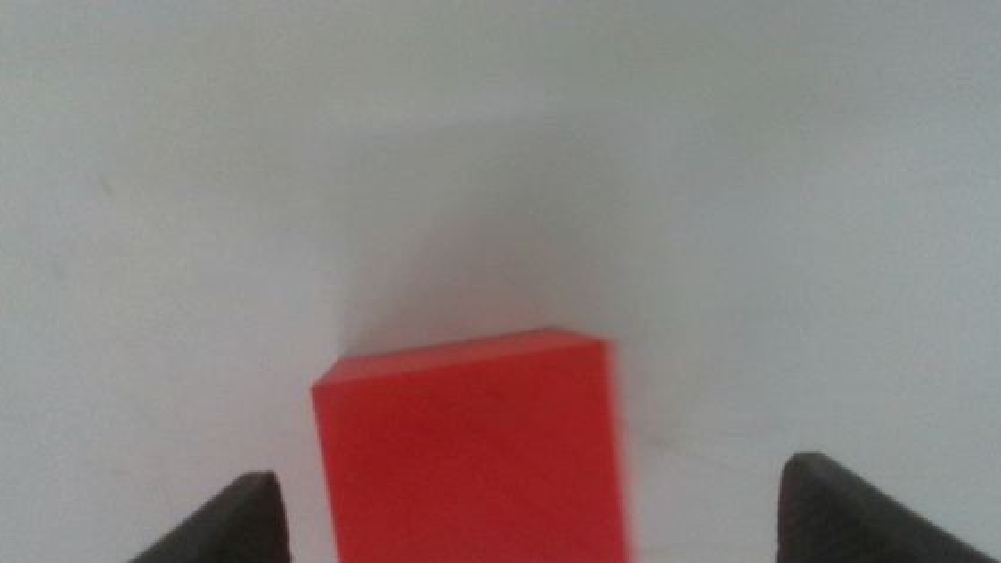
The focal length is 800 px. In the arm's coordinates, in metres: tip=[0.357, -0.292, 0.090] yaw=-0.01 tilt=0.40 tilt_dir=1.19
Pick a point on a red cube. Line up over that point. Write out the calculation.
Red cube: pixel (472, 481)
Spot straight below the gripper: (521, 481)
Error right in the picture ≈ -0.009 m
Error up in the picture ≈ 0.001 m
Picture right, in the arm's axes = (cos(yaw), sin(yaw)) = (cos(-0.01), sin(-0.01)) = (1.000, -0.010)
Picture up, in the arm's axes = (-sin(yaw), cos(yaw)) = (0.010, 1.000)
Move = error right × picture right + error up × picture up = -0.009 × (1.000, -0.010) + 0.001 × (0.010, 1.000) = (-0.009, 0.001) m
New position = tip + move = (0.357, -0.292) + (-0.009, 0.001) = (0.348, -0.291) m
Distance to move = √((-0.009)² + 0.001²) = 0.009 m
Lined up before moving (within 0.02 m)? 0.009 < 0.02, so yes
